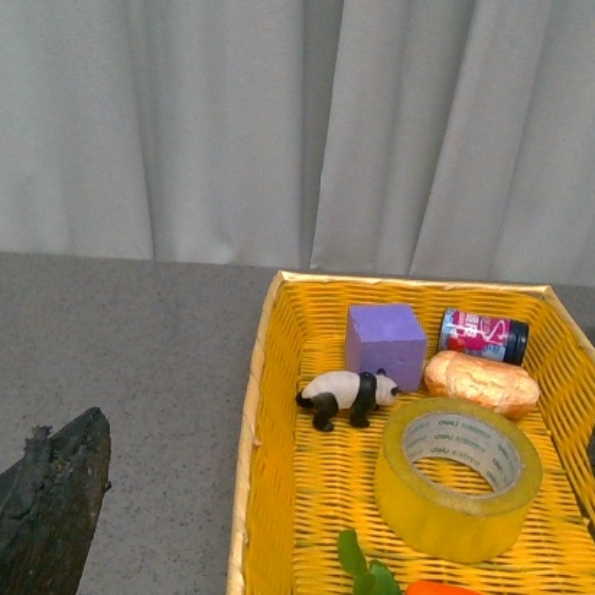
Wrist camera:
If this photo were rotated 90 degrees clockwise, would the tape end up nearer the bottom or top?
bottom
After a quarter turn to the left, which edge would the tape be closer to, the bottom or top?
top
